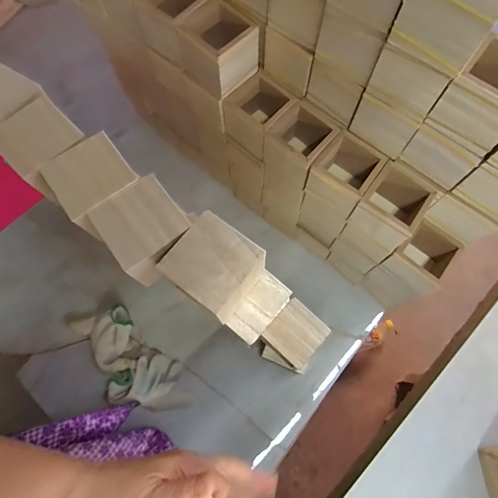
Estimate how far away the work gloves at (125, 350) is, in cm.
77.7
